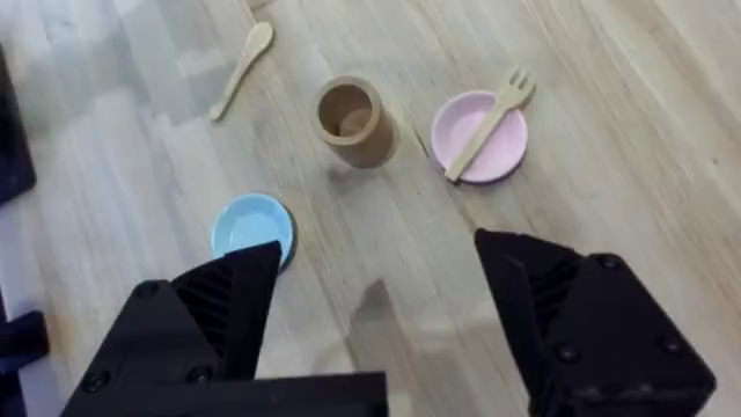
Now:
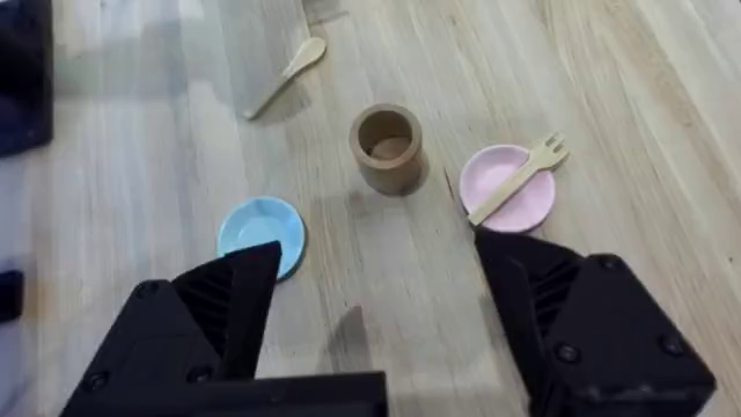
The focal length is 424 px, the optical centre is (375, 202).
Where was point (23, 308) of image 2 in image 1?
[50, 344]
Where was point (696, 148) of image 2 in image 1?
[666, 53]
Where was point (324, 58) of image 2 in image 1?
[274, 42]
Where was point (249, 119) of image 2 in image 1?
[215, 121]
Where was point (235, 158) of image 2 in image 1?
[210, 161]
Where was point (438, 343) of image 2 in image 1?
[438, 300]
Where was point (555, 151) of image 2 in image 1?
[520, 87]
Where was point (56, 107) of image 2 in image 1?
[31, 149]
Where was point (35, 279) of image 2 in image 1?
[54, 316]
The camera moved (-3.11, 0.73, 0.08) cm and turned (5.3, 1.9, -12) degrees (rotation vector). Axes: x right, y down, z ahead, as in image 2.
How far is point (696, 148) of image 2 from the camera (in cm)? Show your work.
In image 1: (666, 53)
Lens distortion: small
Corrected for the turn = (666, 53) rotated by (-5.3, -1.9, 12) degrees = (659, 157)
Shift in x = 659 - 696 = -37 px
Pixels from centre = 659 - 375 = 284 px
Depth = (focal length × move right - pixels from centre × move ahead) / shift = (424 × (-3.11) - 284 × 0.08) / (-37) = (-1318.64 - 22.72) / (-37) = -1341.36 / (-37) = 36.3 cm
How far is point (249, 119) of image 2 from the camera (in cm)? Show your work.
In image 1: (215, 121)
Lens distortion: small
Corrected for the turn = (215, 121) rotated by (-5.3, -1.9, 12) degrees = (218, 127)
Shift in x = 218 - 249 = -31 px
Pixels from centre = 218 - 375 = -157 px
Depth = (focal length × move right - pixels from centre × move ahead) / shift = (424 × (-3.11) - (-157) × 0.08) / (-31) = (-1318.64 - (-12.56)) / (-31) = -1306.08 / (-31) = 42.1 cm
